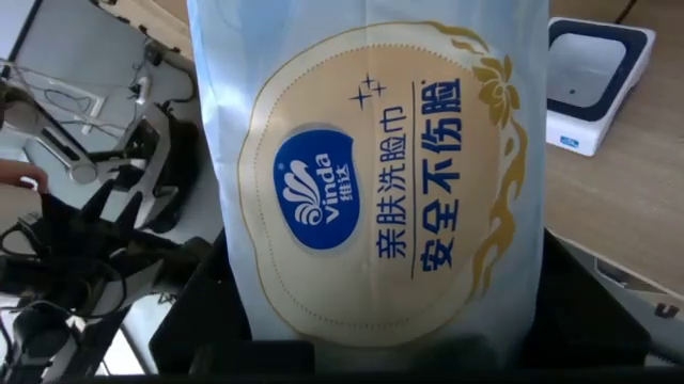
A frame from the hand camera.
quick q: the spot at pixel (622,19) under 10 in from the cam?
no
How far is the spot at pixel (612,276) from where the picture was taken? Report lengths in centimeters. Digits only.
35.7
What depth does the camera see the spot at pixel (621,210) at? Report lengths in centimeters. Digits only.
36.3
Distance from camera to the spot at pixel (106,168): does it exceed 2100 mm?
no
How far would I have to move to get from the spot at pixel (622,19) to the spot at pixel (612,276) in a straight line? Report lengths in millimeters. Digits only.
297
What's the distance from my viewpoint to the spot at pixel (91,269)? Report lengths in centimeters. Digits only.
55.3
